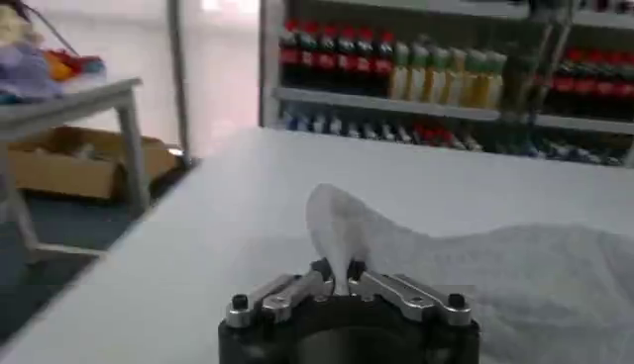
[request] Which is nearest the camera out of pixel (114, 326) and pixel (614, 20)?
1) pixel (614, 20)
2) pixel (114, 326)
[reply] 2
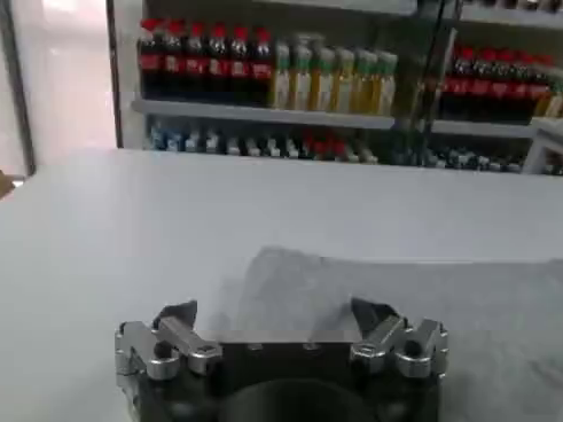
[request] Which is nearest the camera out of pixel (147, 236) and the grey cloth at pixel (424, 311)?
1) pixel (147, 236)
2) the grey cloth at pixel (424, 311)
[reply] 2
